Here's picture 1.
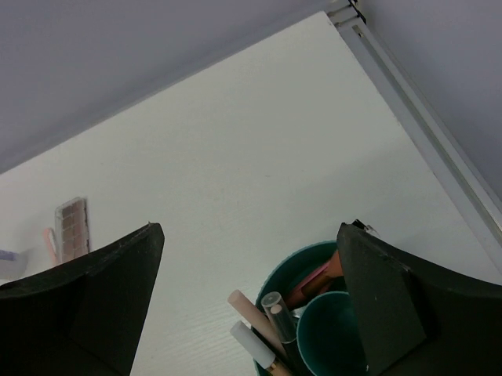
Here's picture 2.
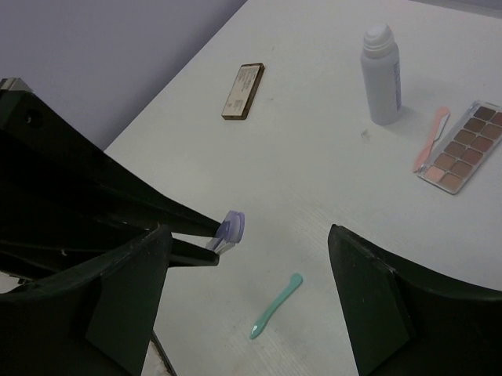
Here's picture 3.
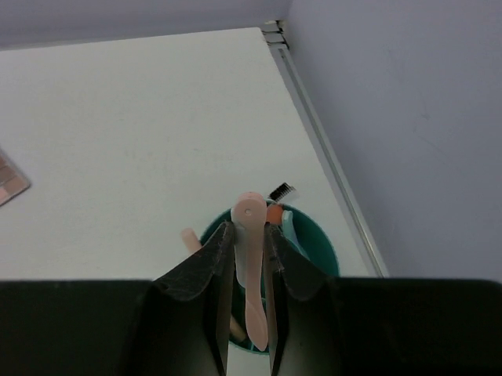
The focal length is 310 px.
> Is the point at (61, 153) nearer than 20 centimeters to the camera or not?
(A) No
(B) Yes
A
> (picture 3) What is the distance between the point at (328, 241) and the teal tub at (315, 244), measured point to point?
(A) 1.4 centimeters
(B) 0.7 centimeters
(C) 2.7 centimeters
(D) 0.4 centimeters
C
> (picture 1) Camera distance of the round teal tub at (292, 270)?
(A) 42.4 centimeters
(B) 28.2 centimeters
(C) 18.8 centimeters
B
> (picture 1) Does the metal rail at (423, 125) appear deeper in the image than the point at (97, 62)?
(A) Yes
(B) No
B
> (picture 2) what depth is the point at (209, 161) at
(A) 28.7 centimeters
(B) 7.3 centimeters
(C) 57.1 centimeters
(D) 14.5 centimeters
C
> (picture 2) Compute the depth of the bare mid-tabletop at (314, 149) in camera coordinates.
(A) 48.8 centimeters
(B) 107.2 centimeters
A
